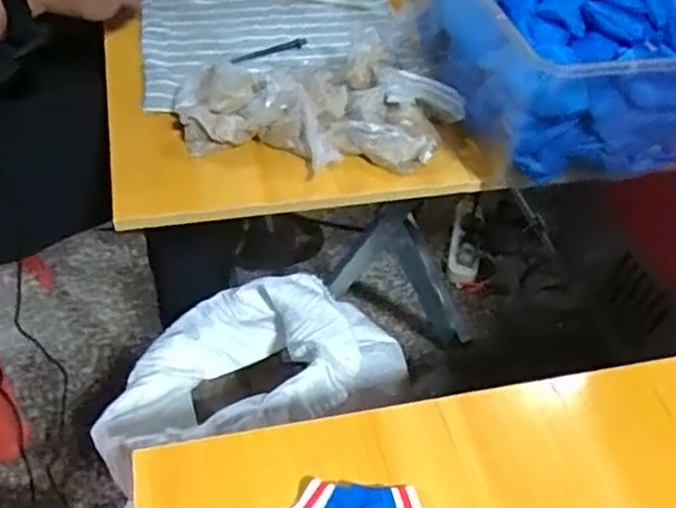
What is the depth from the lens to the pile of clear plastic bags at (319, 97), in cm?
59.4
